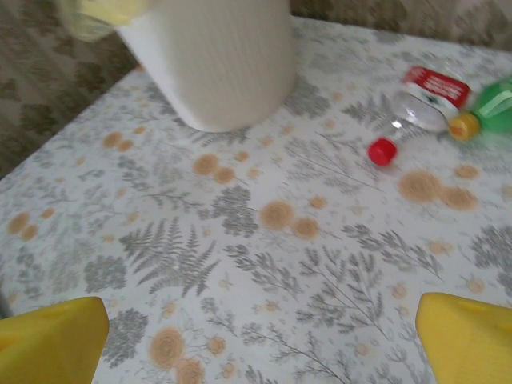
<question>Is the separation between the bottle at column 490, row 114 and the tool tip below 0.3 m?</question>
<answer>no</answer>
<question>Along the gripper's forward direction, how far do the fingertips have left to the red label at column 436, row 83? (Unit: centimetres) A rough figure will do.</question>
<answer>34</answer>
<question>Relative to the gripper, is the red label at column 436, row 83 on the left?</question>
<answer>no</answer>
